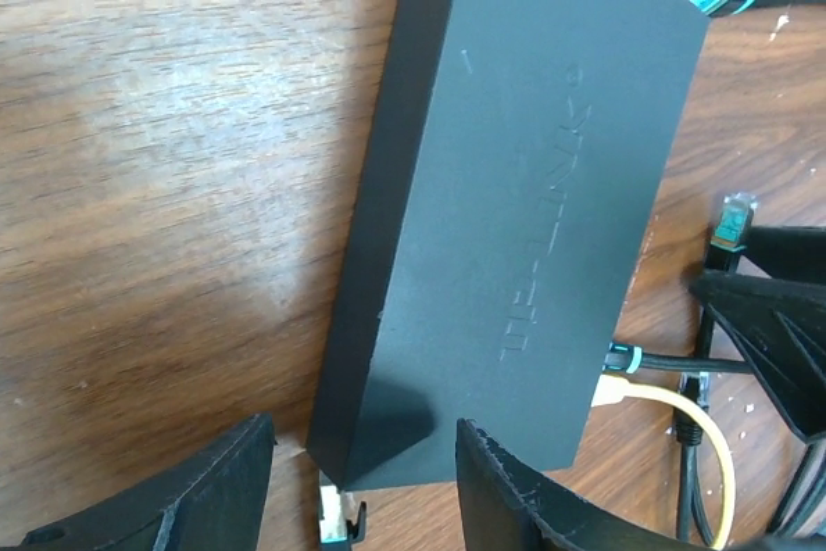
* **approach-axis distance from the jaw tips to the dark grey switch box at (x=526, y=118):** 6 centimeters.
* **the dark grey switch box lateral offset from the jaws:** Right: 4 centimeters.
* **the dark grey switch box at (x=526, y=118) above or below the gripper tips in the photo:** Above.
